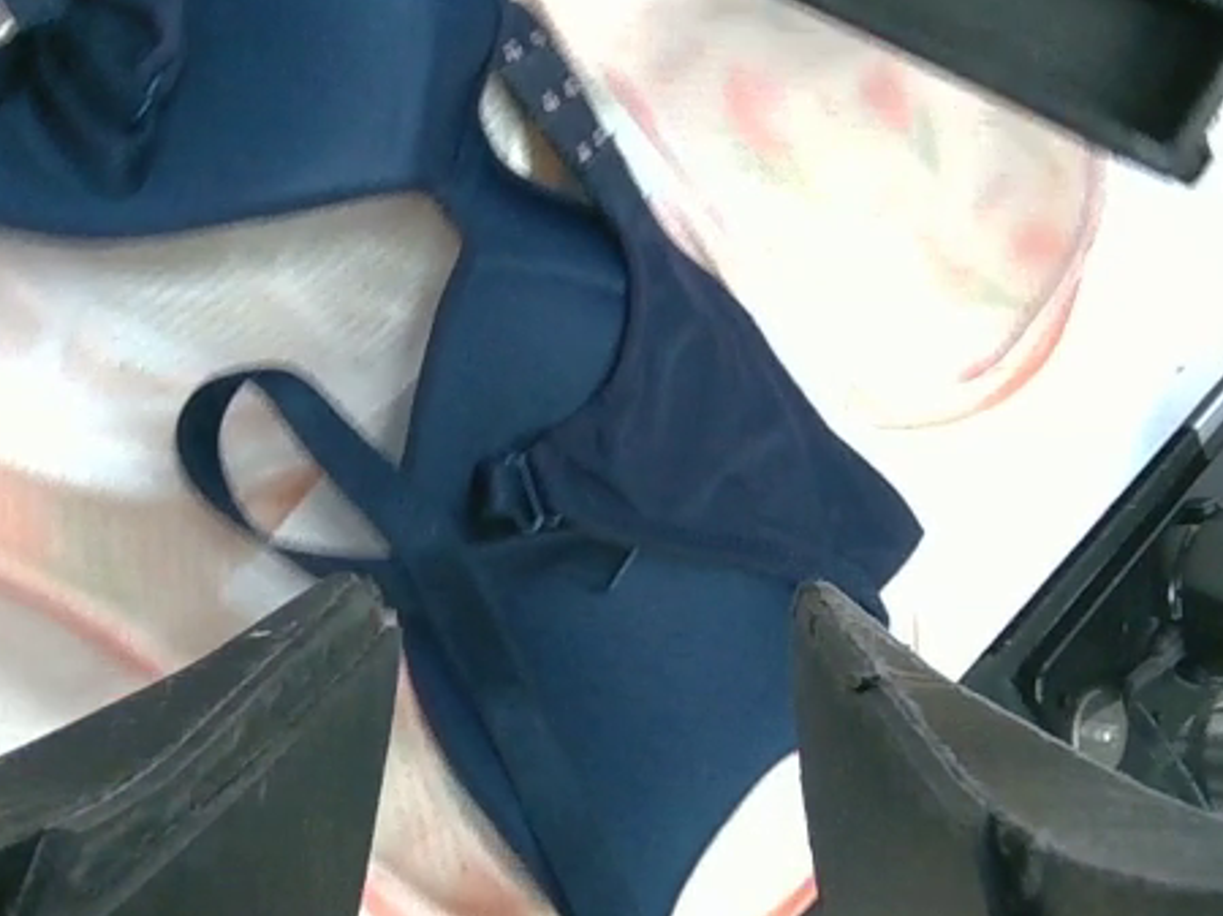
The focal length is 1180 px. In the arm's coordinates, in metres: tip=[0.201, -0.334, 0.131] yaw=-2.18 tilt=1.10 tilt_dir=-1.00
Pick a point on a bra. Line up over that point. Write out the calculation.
Bra: at (137, 20)
Spot straight below the gripper: (262, 587)
Gap right in the image ≈ -0.040 m
Gap up in the image ≈ 0.094 m
Image right, in the arm's axes = (cos(yaw), sin(yaw)) = (cos(-2.18), sin(-2.18)) = (-0.572, -0.820)
Image up, in the arm's axes = (-sin(yaw), cos(yaw)) = (0.820, -0.572)
Move = gap right × image right + gap up × image up = -0.040 × (-0.572, -0.820) + 0.094 × (0.820, -0.572) = (0.100, -0.021) m
New position = tip + move = (0.201, -0.334) + (0.100, -0.021) = (0.301, -0.355) m
Length of the move = √(0.100² + (-0.021)²) = 0.102 m
Already lined up (within 0.02 m)? 0.102 ≥ 0.02, so no
